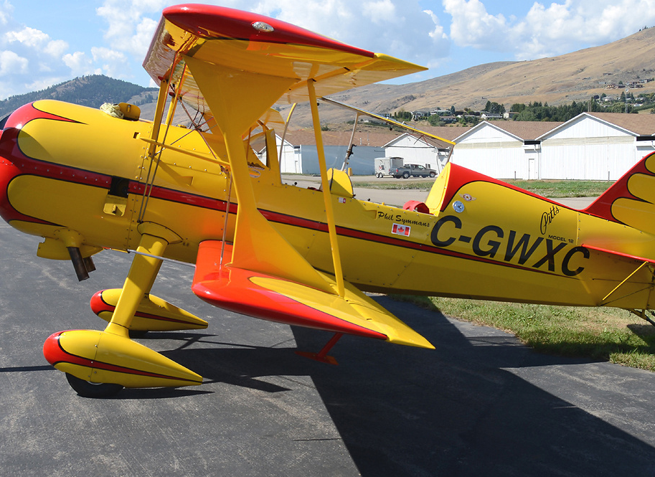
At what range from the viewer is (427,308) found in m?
8.52

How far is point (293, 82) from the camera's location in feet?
15.5

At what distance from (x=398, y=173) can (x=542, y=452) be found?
47024 millimetres

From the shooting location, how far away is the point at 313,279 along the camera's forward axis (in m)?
4.91

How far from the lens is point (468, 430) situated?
14.8 feet

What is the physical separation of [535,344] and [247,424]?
13.2ft

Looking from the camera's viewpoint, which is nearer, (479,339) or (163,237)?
(163,237)

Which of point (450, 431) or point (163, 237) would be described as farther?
point (163, 237)

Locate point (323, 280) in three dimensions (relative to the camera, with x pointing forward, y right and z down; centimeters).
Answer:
(495, -3, 40)

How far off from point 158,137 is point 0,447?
2.99m

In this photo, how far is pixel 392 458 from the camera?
405cm

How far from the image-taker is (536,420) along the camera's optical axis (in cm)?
469

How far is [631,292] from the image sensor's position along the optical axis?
20.0 ft

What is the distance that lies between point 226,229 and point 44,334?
3.02 meters

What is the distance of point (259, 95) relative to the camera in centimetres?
468

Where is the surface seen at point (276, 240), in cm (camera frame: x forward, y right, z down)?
(487, -48, 2)

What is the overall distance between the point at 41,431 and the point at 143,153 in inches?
105

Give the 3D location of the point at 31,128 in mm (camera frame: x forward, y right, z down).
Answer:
(5123, -2956, -1109)

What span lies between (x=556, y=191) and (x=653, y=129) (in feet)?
55.8

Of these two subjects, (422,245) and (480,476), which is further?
(422,245)

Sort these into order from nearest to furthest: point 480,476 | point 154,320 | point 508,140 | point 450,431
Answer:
point 480,476
point 450,431
point 154,320
point 508,140

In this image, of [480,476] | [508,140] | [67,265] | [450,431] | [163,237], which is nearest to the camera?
[480,476]

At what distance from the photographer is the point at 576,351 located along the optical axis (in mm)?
6486
